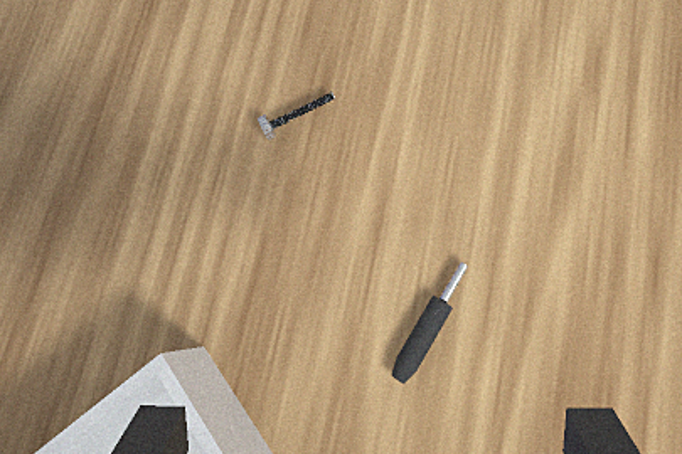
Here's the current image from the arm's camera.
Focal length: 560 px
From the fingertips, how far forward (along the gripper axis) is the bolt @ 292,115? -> 15.6 centimeters
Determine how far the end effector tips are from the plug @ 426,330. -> 11.6 centimeters
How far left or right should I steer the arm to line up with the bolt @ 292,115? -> Left: 3.7 centimeters
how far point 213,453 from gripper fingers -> 10.6 centimeters
